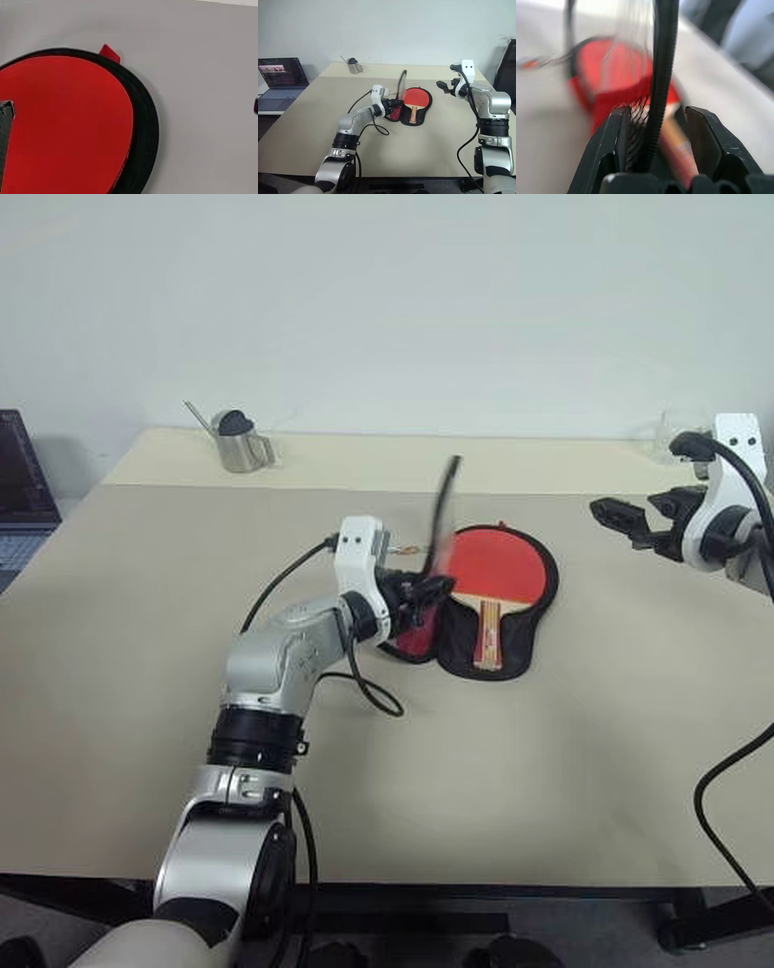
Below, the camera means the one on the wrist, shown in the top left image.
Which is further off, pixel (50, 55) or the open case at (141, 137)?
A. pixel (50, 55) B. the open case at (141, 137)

A. pixel (50, 55)

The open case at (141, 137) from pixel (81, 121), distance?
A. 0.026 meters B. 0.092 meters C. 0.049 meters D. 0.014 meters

C. 0.049 meters

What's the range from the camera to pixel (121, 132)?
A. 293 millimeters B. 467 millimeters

A. 293 millimeters

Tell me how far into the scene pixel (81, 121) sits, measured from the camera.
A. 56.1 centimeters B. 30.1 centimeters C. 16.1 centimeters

B. 30.1 centimeters

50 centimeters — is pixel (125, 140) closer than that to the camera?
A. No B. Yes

B. Yes

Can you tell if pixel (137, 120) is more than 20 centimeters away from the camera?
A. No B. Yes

B. Yes

